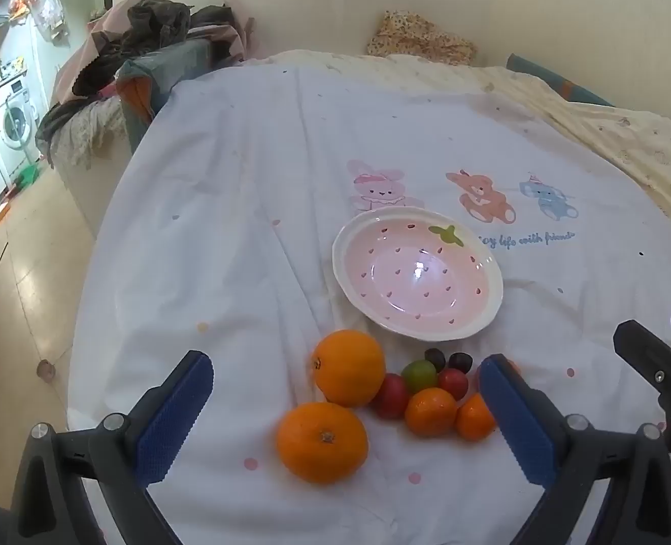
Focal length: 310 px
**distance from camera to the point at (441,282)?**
352 mm

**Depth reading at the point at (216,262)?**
312 mm

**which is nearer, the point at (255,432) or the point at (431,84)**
The point at (255,432)

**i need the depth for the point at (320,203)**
411 mm

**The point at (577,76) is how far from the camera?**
875 mm

